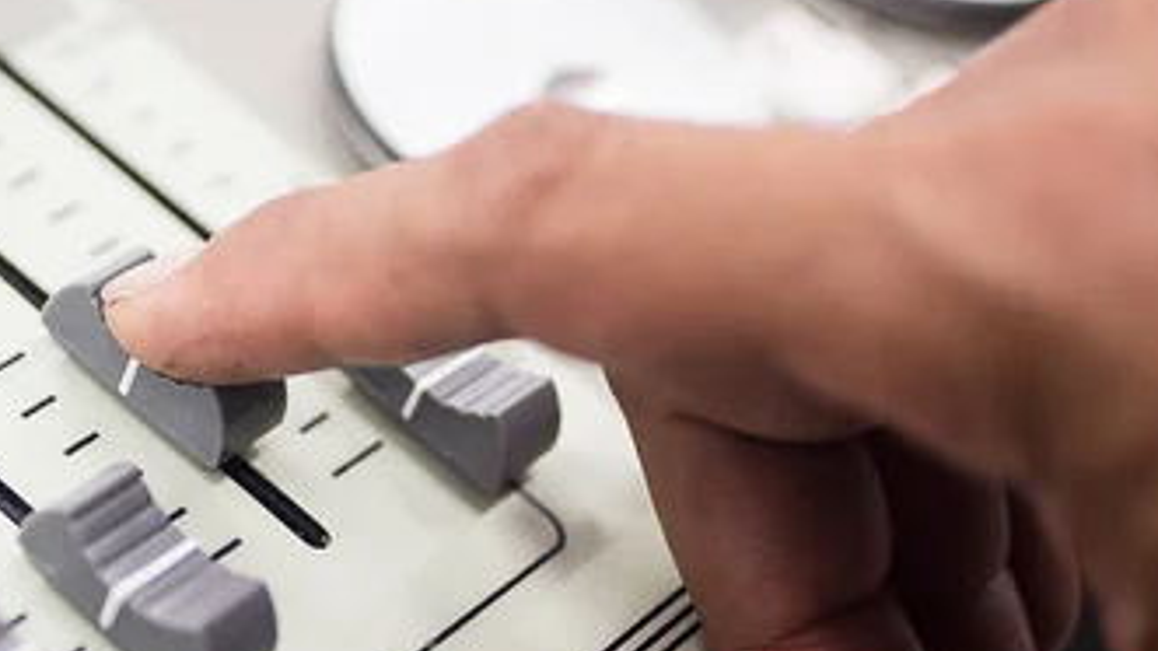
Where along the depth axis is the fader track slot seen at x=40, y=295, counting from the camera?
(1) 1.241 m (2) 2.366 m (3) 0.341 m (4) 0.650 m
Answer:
3
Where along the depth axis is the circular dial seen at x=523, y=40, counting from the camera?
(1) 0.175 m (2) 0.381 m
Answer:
2
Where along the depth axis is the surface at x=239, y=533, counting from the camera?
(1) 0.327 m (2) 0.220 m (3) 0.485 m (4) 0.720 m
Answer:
1
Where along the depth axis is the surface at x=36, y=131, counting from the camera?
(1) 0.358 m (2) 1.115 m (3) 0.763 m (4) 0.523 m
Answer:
1
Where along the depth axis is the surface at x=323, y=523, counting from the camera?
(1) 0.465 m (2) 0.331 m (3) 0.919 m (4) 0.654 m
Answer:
2
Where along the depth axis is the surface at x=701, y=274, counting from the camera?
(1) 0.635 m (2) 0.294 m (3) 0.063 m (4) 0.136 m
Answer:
2
